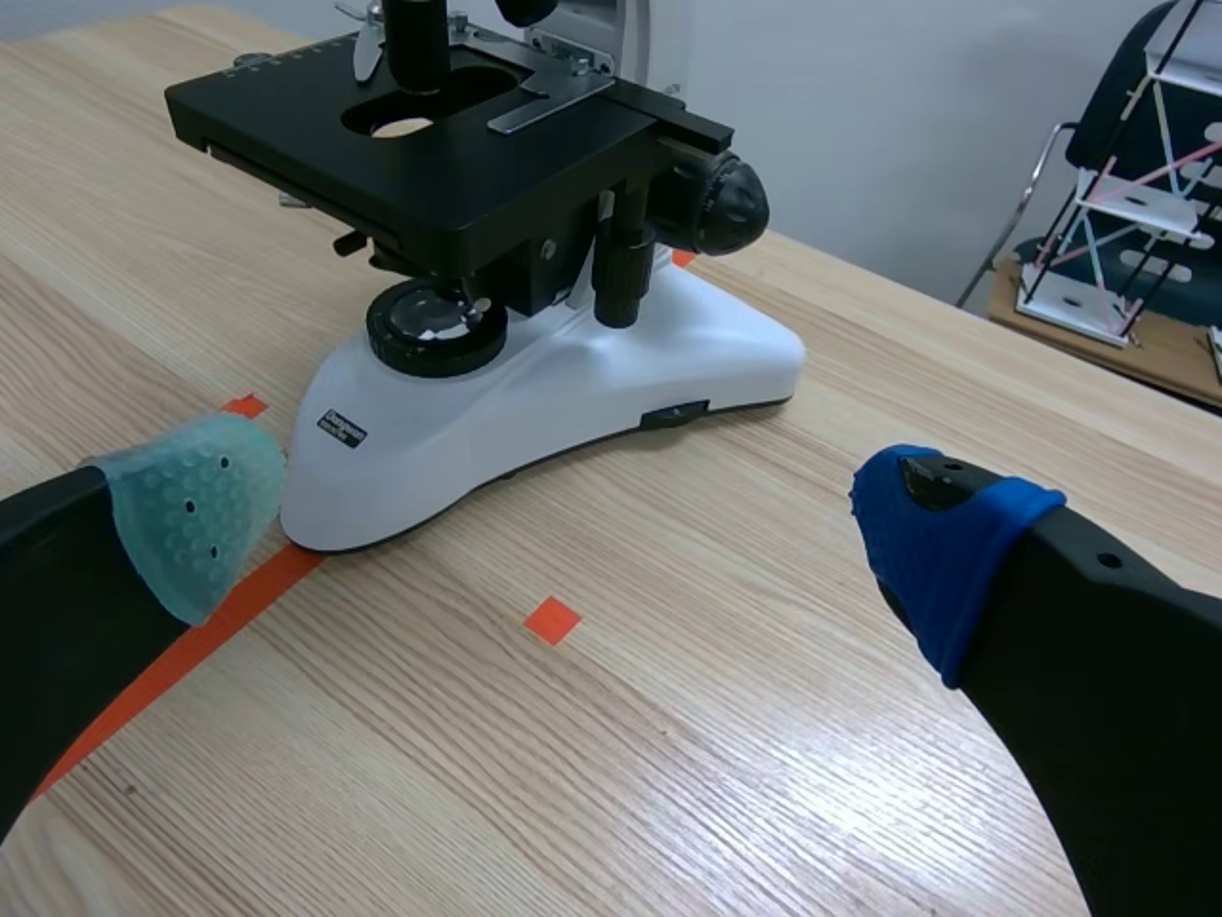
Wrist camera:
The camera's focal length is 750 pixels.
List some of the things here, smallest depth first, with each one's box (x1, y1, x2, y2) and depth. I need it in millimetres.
1. black and white microscope: [166, 0, 806, 552], 242 mm
2. orange tape: [38, 394, 323, 795], 337 mm
3. orange tape: [525, 598, 582, 646], 344 mm
4. white tiered rack: [1018, 0, 1222, 348], 981 mm
5. dark blue chair: [957, 2, 1222, 325], 1046 mm

